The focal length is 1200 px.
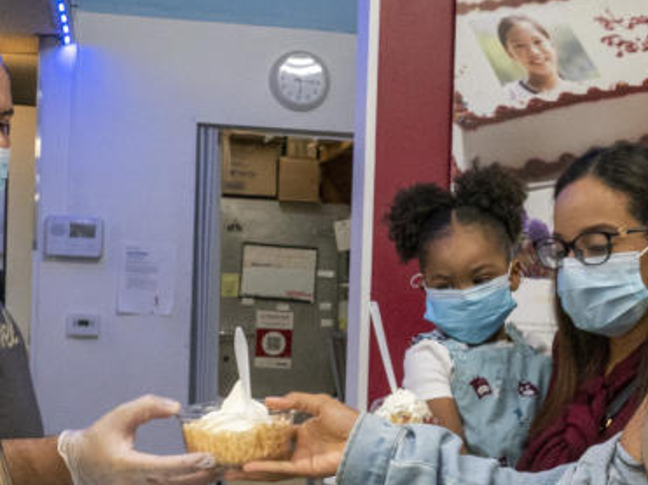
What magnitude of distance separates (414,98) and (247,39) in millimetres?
3036

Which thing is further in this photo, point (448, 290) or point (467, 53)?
point (467, 53)

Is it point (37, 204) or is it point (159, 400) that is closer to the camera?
point (159, 400)

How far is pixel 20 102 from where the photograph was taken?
732 centimetres

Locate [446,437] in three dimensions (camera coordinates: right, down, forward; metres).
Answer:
(0.16, 0.26, 1.56)

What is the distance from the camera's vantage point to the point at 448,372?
109 inches

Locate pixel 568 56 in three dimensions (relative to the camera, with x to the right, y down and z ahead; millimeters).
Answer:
(737, -560, 3602)

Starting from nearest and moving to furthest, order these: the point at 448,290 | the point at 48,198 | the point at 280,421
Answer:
the point at 280,421 → the point at 448,290 → the point at 48,198

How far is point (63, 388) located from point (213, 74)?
5.87ft

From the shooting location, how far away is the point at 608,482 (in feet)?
4.99

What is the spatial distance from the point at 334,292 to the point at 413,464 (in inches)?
231

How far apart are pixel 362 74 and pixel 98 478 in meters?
1.88

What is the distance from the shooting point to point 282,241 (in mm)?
7226

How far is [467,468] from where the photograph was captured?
5.05ft

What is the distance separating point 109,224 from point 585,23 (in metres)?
3.32

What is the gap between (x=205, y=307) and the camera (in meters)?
6.50

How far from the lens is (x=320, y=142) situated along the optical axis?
7.25 meters

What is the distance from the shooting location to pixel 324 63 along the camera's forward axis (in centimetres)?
652

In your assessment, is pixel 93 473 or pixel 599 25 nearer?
pixel 93 473

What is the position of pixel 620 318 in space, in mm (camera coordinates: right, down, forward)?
(517, 132, 2055)

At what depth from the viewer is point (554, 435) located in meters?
2.03

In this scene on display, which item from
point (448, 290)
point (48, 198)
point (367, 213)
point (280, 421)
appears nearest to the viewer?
point (280, 421)

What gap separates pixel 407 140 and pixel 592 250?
1524 millimetres
